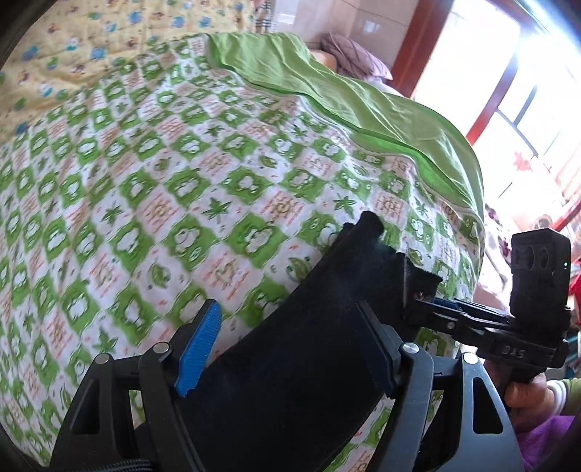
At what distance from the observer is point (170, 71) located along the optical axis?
0.28 m

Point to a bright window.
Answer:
[526, 120]

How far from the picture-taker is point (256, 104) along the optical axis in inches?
11.85

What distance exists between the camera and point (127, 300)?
0.15 m

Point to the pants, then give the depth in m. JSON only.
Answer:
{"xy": [298, 348], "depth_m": 0.144}

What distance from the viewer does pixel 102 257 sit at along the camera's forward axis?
15.9 cm

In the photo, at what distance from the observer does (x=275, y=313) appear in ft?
0.49

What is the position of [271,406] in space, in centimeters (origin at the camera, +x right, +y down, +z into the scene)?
(-1.0, 11.4, 12.8)

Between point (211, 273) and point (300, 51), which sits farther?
point (300, 51)

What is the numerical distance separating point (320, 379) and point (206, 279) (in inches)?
4.57

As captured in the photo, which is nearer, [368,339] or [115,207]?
[368,339]

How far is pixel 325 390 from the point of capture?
5.27 inches

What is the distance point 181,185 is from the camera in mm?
208

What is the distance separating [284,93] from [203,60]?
0.672 feet

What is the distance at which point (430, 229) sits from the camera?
0.23m

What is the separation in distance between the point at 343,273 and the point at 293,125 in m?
0.23

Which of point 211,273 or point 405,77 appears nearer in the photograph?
point 211,273

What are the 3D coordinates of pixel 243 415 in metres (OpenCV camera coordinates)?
(-0.029, 0.121, 0.121)

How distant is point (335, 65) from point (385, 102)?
961 mm
